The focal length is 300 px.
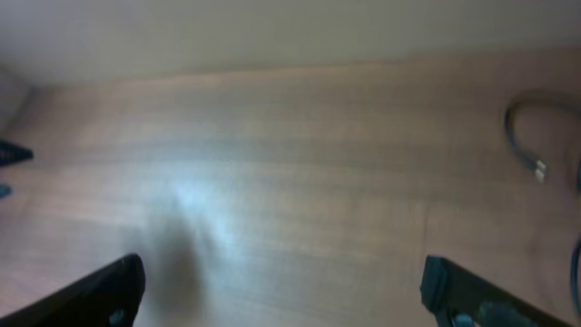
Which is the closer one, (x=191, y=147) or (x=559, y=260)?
(x=559, y=260)

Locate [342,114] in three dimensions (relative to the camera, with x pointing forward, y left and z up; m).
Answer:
(0.548, -0.103, 0.089)

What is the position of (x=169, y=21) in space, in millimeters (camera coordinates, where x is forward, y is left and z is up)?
(587, 237, 284)

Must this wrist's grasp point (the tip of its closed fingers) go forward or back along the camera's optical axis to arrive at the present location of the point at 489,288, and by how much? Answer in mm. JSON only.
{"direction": "back", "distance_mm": 24}

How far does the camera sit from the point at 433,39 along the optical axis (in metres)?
0.52

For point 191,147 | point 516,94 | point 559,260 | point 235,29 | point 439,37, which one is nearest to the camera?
point 559,260

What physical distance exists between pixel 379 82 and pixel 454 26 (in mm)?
146

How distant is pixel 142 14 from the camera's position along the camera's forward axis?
58.5 cm

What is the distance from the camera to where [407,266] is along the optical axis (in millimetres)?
408

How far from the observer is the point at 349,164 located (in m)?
0.50

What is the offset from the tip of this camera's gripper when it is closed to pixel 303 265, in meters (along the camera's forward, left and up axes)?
(0.352, -0.025, -0.121)

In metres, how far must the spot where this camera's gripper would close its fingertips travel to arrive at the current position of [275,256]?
0.39

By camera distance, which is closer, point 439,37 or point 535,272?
point 535,272

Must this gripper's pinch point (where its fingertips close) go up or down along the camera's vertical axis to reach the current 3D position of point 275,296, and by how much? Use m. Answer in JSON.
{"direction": "down", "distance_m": 0.165}

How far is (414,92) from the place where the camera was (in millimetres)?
527

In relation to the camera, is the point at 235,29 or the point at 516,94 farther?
the point at 235,29

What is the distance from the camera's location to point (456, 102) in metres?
0.50

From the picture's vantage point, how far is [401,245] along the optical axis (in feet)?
1.39

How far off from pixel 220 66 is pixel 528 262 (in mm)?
660

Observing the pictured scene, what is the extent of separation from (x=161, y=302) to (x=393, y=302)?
365 mm

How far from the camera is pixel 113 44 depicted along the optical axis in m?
0.68

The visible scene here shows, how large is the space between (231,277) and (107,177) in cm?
38.3

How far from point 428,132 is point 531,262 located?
0.23m

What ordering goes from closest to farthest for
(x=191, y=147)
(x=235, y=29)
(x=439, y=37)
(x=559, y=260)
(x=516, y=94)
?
(x=559, y=260) < (x=516, y=94) < (x=439, y=37) < (x=235, y=29) < (x=191, y=147)

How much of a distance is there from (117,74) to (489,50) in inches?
33.49

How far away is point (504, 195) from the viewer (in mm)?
414

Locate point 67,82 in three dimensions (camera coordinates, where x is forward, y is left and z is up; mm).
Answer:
(850, 642, 235)
